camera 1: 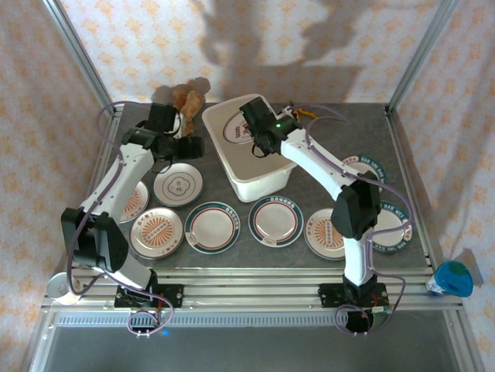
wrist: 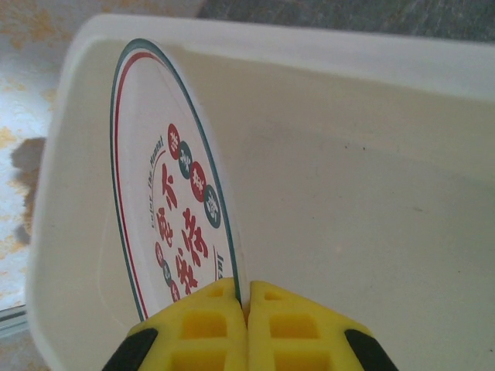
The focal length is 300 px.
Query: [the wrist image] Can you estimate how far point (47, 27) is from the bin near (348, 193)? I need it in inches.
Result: My estimate is 13.2 inches.
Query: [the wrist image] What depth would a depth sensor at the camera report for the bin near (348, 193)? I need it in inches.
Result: Its depth is about 10.4 inches.
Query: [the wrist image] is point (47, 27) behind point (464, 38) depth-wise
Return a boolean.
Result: true
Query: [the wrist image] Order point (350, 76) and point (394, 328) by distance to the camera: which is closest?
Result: Closer: point (350, 76)
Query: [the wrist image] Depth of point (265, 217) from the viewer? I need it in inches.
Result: 12.1 inches, roughly.
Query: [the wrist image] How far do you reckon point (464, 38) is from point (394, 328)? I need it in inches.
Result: About 9.1 inches, straight-line.
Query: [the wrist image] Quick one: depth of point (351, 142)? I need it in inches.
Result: About 10.5 inches from the camera.
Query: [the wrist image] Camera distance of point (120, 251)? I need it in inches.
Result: It's roughly 10.8 inches from the lens.
